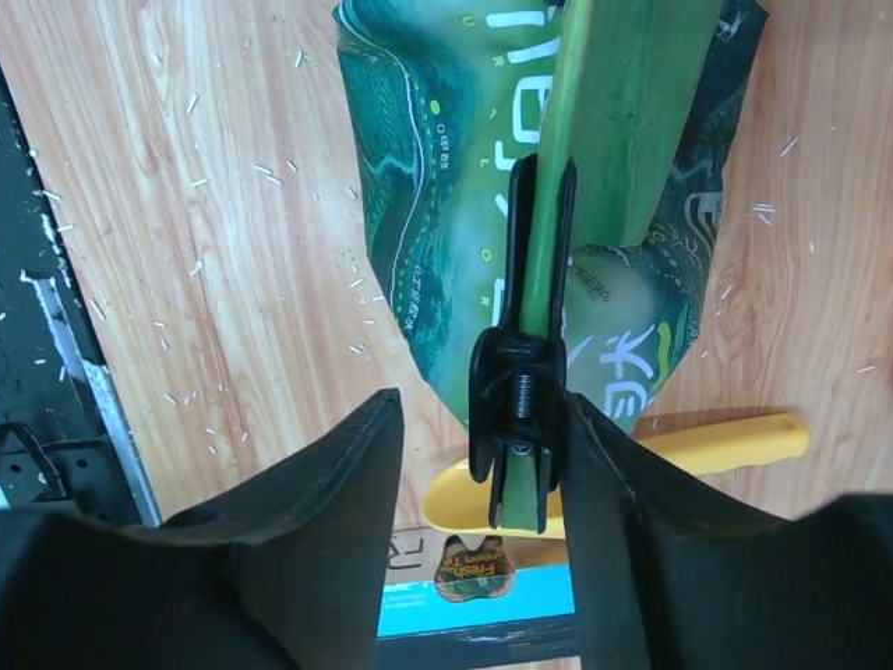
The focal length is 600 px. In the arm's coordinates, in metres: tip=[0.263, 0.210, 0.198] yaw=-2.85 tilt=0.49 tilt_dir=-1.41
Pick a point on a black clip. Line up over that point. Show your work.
Black clip: at (521, 362)
Going straight down, the gripper lands at: (451, 332)
Gap right in the image ≈ 0.015 m
Gap up in the image ≈ 0.018 m, ignoring height (the point only appears below the landing spot because of the viewpoint)
Image right, in the arm's axes = (cos(yaw), sin(yaw)) = (cos(-2.85), sin(-2.85)) = (-0.958, -0.287)
Image up, in the arm's axes = (-sin(yaw), cos(yaw)) = (0.287, -0.958)
Move = gap right × image right + gap up × image up = 0.015 × (-0.958, -0.287) + 0.018 × (0.287, -0.958) = (-0.009, -0.022) m
Goal = tip + move = (0.263, 0.210) + (-0.009, -0.022) = (0.254, 0.188) m
Length of the move = √((-0.009)² + (-0.022)²) = 0.024 m
Lined up to begin with (within 0.02 m)? 0.024 ≥ 0.02, so no
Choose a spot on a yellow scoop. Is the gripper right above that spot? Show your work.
Yellow scoop: at (758, 440)
Going straight down, the gripper lands at: (451, 332)
Gap right in the image ≈ 0.179 m
Gap up in the image ≈ -0.121 m
Image right, in the arm's axes = (cos(yaw), sin(yaw)) = (cos(-2.85), sin(-2.85)) = (-0.958, -0.287)
Image up, in the arm's axes = (-sin(yaw), cos(yaw)) = (0.287, -0.958)
Move = gap right × image right + gap up × image up = 0.179 × (-0.958, -0.287) + (-0.121) × (0.287, -0.958) = (-0.206, 0.065) m
Goal = tip + move = (0.263, 0.210) + (-0.206, 0.065) = (0.057, 0.275) m
Length of the move = √((-0.206)² + 0.065²) = 0.216 m
Lined up (within 0.02 m)? 0.216 ≥ 0.02, so no
